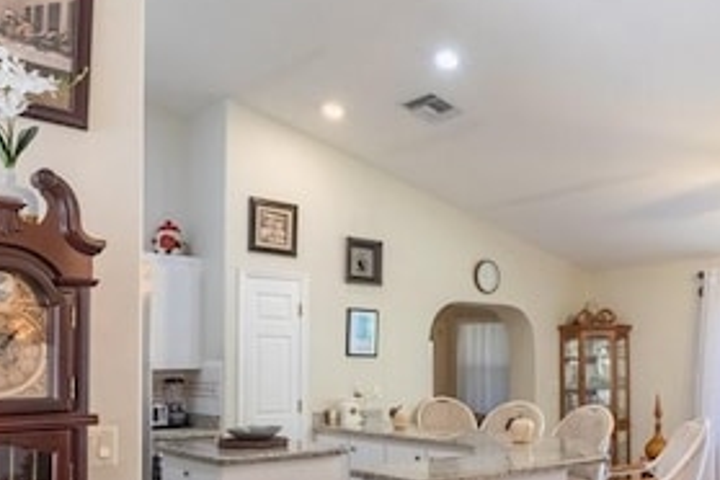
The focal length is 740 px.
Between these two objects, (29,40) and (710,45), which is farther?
(710,45)

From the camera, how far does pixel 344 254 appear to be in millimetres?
5890

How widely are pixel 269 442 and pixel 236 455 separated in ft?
1.15

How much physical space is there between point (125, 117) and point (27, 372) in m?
0.86

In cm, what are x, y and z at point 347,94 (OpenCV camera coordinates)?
(-6, -91, 504)

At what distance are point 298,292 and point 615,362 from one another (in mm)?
3472

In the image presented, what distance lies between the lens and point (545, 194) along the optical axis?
19.7 ft

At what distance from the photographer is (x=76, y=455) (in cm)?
188

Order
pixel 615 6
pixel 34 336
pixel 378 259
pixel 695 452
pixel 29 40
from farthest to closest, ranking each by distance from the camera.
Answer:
1. pixel 378 259
2. pixel 695 452
3. pixel 615 6
4. pixel 29 40
5. pixel 34 336

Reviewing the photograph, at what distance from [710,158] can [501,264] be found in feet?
7.93

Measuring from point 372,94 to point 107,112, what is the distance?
2817mm

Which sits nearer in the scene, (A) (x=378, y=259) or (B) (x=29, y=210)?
(B) (x=29, y=210)

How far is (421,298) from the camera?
249 inches

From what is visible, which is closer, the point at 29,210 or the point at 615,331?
the point at 29,210

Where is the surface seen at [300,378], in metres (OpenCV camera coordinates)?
(-0.42, 1.05, 5.45)

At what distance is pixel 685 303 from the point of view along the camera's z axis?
22.4ft

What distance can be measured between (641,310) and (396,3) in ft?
15.0

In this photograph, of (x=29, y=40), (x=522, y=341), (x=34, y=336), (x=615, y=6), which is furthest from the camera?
(x=522, y=341)

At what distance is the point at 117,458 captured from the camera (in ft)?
7.15

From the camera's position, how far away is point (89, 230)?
2.24 metres

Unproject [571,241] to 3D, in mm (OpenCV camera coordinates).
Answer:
(2033, 41, 6946)

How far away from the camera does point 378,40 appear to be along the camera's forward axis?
4.32 metres

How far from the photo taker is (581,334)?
23.4 feet
